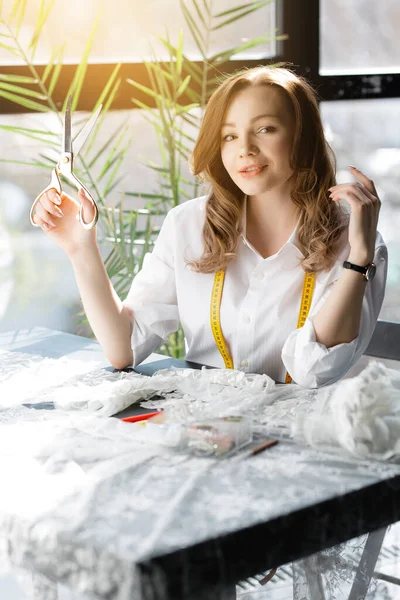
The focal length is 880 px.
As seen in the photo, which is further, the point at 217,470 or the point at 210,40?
the point at 210,40

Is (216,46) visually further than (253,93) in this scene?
Yes

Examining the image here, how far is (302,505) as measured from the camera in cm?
99

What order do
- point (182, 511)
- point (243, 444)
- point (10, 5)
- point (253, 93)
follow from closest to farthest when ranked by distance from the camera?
point (182, 511), point (243, 444), point (253, 93), point (10, 5)

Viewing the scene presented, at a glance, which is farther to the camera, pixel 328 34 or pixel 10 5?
pixel 328 34

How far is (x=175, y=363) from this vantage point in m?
1.90

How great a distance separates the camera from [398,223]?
12.8 feet

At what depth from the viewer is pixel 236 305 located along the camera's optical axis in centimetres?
197

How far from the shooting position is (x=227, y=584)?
0.92 metres

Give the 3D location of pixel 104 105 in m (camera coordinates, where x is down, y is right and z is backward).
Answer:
(-0.71, -0.35, -3.24)

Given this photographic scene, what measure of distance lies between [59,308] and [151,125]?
0.80 meters

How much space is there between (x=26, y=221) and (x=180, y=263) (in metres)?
1.38

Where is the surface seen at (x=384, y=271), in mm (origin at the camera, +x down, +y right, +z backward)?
(-62, 399, -1913)

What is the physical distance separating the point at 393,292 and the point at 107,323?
7.42ft

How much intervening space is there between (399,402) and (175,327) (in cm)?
102

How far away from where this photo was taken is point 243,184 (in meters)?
1.88

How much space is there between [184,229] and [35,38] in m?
1.23

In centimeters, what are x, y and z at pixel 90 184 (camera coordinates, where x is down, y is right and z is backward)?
(-43, -41, -331)

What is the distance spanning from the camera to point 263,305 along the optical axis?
1.94 m

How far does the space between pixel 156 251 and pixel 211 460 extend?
3.45 ft

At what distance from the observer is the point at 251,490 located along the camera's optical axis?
104cm

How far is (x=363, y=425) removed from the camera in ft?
3.69

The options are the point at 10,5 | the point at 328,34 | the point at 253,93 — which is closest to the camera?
the point at 253,93
